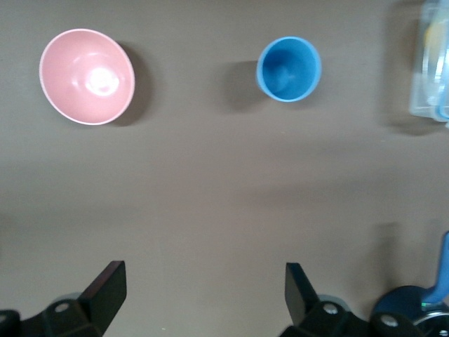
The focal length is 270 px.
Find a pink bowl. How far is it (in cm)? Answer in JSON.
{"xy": [86, 76], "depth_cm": 43.7}
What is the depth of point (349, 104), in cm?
47.8
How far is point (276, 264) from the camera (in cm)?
54.7
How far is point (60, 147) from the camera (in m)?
0.470
